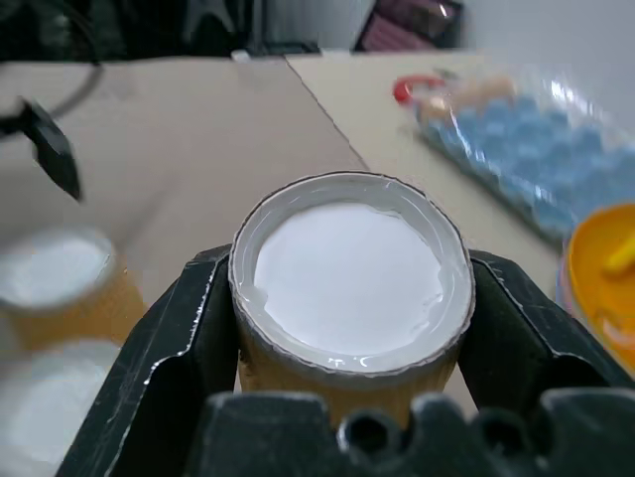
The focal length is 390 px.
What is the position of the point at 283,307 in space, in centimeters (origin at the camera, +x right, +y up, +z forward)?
(-0.6, -1.4, 7.7)

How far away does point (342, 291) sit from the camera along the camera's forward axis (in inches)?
3.19

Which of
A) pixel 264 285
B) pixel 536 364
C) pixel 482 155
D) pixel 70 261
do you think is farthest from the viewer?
pixel 482 155

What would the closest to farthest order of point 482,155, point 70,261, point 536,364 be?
1. point 536,364
2. point 70,261
3. point 482,155

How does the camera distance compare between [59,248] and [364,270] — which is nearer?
[364,270]

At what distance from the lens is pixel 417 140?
0.49 meters

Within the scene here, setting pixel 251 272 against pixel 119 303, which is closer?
pixel 251 272

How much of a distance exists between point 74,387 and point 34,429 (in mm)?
16

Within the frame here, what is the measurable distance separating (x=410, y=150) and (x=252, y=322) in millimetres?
430

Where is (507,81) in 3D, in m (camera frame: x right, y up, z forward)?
(0.258, 0.206, 0.512)

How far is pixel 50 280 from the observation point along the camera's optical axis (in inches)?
6.85

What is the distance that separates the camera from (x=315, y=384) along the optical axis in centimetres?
7.0

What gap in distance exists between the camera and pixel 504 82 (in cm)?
51.1

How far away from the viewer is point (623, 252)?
0.962ft

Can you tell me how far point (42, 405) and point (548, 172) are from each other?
0.44 m

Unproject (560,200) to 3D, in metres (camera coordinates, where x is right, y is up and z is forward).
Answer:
(0.235, 0.036, 0.367)

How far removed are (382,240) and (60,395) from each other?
0.426 ft

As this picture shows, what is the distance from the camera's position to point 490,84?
50.7 centimetres

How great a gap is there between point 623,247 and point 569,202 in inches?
3.16

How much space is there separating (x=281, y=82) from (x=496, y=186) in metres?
0.34

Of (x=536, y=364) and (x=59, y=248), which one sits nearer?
(x=536, y=364)

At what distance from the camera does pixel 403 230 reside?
0.09m

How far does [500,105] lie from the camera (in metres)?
0.49
